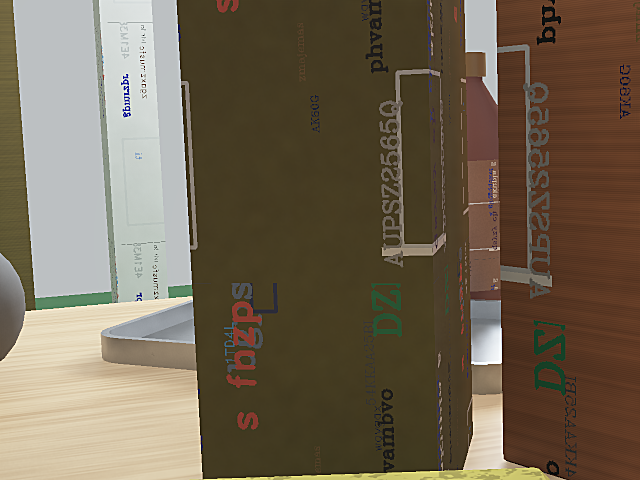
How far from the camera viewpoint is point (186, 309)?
0.55 metres

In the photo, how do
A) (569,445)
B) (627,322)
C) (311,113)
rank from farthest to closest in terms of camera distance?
1. (569,445)
2. (627,322)
3. (311,113)

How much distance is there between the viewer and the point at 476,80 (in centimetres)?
54.4

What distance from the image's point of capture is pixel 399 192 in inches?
9.61

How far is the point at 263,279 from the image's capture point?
10.06 inches

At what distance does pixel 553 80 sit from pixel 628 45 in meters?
0.03

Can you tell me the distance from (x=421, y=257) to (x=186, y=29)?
8.3cm

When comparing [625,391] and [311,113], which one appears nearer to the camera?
[311,113]

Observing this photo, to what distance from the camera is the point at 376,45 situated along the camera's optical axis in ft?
0.79

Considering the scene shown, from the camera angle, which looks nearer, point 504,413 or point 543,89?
point 543,89

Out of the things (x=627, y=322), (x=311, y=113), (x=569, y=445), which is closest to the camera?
(x=311, y=113)

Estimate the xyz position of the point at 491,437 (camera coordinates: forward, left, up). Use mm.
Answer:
(343, -59, -68)

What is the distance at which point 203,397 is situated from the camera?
10.39 inches

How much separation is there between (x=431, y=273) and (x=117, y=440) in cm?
16.2

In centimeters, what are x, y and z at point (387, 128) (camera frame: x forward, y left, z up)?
(24.3, -1.7, 2.7)

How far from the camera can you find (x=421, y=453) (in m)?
0.25

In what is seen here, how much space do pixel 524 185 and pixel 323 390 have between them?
0.308ft

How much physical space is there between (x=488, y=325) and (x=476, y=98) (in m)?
0.12

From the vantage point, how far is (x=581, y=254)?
287 millimetres

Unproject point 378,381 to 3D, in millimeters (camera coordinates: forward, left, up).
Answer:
(252, -15, -36)

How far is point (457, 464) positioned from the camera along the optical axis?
29.5cm
